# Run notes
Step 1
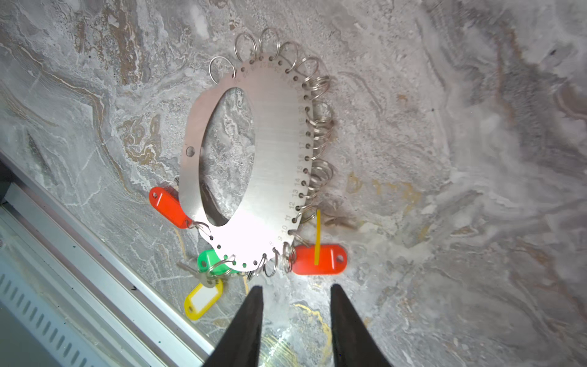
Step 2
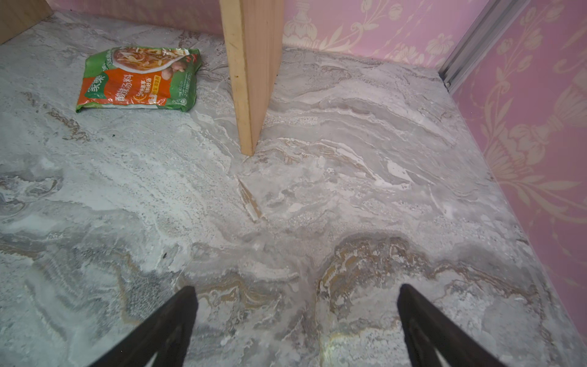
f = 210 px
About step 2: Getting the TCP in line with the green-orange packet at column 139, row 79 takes 20 centimeters to the left and 7 centimeters up.
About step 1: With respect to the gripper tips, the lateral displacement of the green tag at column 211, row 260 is 7 centimeters to the left.
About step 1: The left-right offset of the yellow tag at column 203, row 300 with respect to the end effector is 8 centimeters to the left.
